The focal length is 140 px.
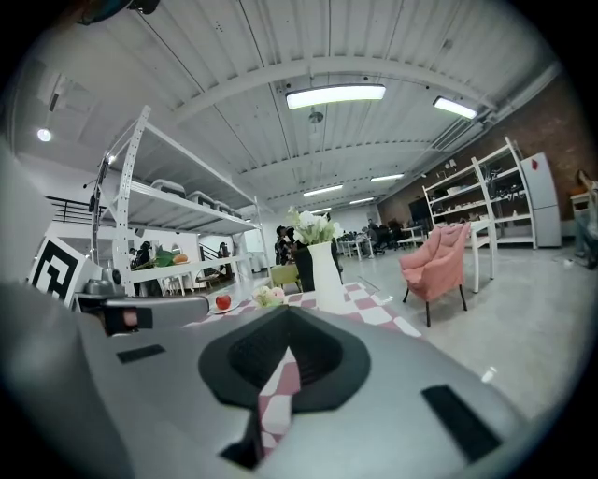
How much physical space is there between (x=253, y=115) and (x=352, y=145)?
2212 mm

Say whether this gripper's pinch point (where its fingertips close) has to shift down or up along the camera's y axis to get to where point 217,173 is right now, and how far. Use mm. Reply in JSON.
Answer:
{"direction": "up", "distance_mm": 696}

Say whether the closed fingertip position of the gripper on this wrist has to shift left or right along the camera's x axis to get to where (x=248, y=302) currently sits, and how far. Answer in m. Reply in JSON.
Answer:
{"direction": "left", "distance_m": 0.226}

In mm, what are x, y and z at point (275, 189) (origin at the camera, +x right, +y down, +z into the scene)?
(-501, -1537, 4307)

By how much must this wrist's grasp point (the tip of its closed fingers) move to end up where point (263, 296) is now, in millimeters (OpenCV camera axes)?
(-108, 185, 444)

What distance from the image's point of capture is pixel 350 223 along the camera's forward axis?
5.452m

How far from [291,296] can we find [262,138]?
8.239 feet

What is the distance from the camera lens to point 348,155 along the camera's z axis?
281.2 centimetres

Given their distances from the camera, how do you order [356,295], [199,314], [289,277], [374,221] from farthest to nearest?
[374,221] > [289,277] > [356,295] > [199,314]

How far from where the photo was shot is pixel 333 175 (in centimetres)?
403.0

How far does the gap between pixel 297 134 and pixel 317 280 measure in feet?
8.616

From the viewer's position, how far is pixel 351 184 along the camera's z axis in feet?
15.654

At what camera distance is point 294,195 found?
16.455ft

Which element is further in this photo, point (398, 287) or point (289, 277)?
point (289, 277)

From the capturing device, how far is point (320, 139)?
7.875ft

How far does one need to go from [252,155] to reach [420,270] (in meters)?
3.229

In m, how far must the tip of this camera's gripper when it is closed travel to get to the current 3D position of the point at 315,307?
0.465

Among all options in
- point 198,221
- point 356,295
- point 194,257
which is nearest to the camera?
point 356,295

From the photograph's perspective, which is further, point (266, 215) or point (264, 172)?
point (266, 215)

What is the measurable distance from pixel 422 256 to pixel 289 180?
11.690ft

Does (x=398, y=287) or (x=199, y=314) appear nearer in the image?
(x=199, y=314)

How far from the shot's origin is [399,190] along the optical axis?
4.716m

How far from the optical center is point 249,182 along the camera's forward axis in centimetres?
352.6

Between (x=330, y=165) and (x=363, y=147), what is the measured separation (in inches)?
37.87

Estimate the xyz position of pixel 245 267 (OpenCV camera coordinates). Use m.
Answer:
(-0.805, 0.509, 2.397)

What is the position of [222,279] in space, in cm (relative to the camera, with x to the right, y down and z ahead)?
(-261.5, 157.8, 501.6)

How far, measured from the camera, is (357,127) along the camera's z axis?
2.119m
